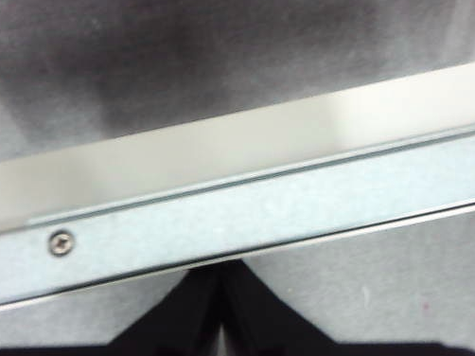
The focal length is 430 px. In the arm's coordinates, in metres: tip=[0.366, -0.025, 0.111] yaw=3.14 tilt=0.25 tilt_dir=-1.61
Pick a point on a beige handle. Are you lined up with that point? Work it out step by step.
Beige handle: pixel (195, 149)
Going straight down, the gripper lands at: (220, 207)
Error right in the picture ≈ -0.009 m
Error up in the picture ≈ 0.036 m
Picture right, in the arm's axes = (cos(yaw), sin(yaw)) = (cos(3.14), sin(3.14)) = (-1.000, 0.002)
Picture up, in the arm's axes = (-sin(yaw), cos(yaw)) = (-0.002, -1.000)
Move = error right × picture right + error up × picture up = -0.009 × (-1.000, 0.002) + 0.036 × (-0.002, -1.000) = (0.009, -0.036) m
Goal = tip + move = (0.366, -0.025) + (0.009, -0.036) = (0.375, -0.061) m
Distance to move = √(0.009² + (-0.036)²) = 0.037 m
Lined up (within 0.02 m)? 0.037 ≥ 0.02, so no
